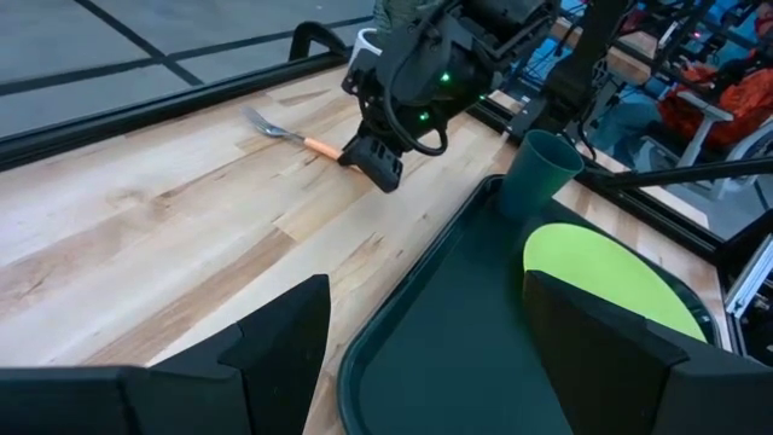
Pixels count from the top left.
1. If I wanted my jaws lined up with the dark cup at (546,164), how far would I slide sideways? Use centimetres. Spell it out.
eighteen centimetres right
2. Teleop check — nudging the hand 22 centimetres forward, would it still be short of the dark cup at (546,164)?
yes
